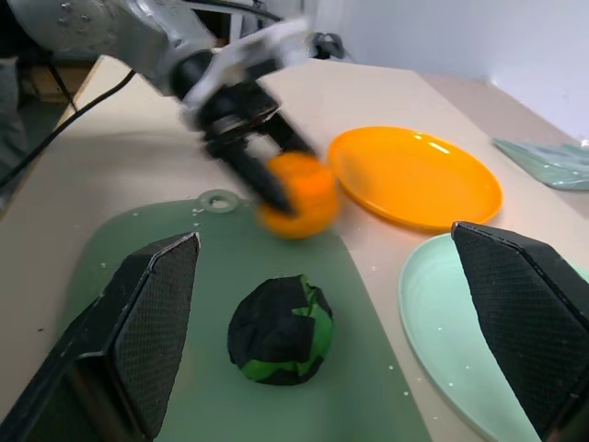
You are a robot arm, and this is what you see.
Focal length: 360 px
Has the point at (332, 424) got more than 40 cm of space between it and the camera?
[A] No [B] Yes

A

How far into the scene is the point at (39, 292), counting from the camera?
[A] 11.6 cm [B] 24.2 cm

B

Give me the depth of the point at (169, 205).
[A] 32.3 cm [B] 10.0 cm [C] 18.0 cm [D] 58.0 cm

A

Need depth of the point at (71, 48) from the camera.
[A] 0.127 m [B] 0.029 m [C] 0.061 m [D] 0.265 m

D

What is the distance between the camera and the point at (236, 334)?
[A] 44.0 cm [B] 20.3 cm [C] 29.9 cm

B

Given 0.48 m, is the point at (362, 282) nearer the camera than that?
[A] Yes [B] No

A

